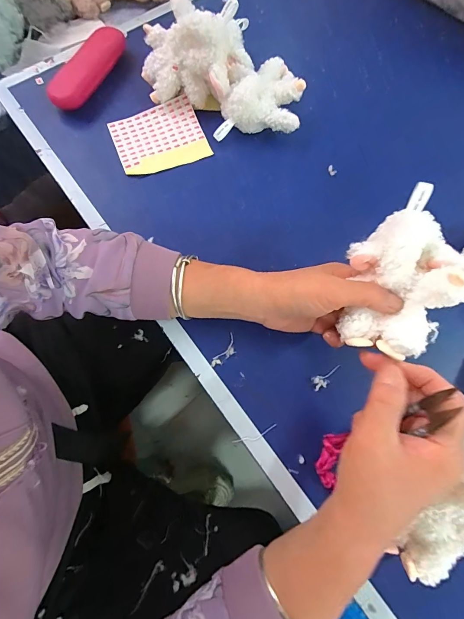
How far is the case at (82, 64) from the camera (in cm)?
47.6
